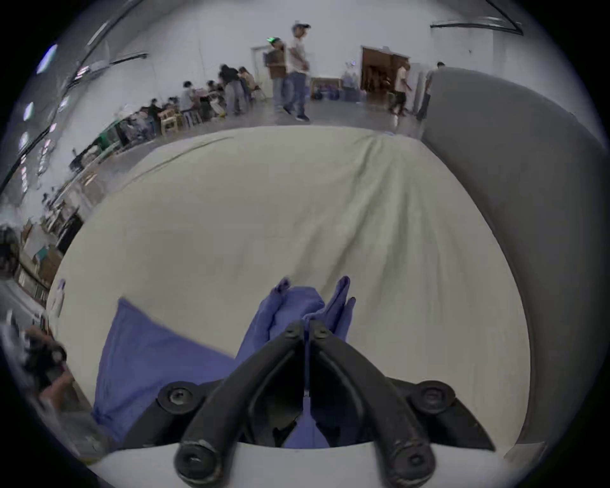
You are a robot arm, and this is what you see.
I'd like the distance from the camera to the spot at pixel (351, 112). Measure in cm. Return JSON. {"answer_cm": 333.2}
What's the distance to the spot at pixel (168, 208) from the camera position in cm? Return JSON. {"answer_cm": 47.2}
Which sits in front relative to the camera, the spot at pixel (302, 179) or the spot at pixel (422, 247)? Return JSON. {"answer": "spot at pixel (422, 247)"}
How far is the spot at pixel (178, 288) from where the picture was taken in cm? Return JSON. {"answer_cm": 31.0}
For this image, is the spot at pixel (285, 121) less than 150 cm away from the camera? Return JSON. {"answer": false}
